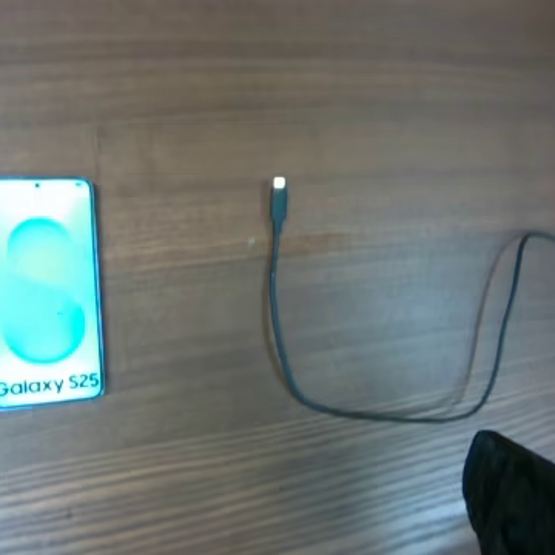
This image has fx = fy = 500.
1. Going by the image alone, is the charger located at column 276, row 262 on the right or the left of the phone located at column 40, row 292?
right
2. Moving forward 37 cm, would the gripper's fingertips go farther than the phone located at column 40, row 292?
yes
